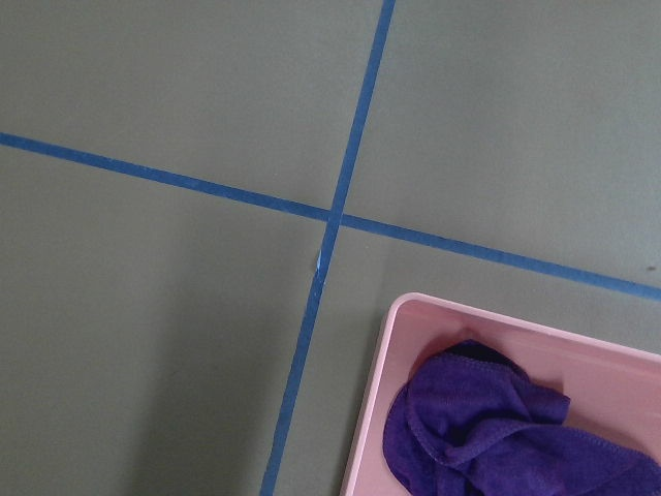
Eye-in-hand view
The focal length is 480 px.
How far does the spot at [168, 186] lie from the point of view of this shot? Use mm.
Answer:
Approximately 391 mm
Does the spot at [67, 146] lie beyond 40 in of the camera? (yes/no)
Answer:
No
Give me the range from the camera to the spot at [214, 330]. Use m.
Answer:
Approximately 0.378 m
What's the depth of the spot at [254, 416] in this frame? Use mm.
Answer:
Approximately 371 mm
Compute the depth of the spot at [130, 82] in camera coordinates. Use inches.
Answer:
Approximately 15.8 in
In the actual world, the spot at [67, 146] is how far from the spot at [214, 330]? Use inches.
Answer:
Approximately 7.7 in
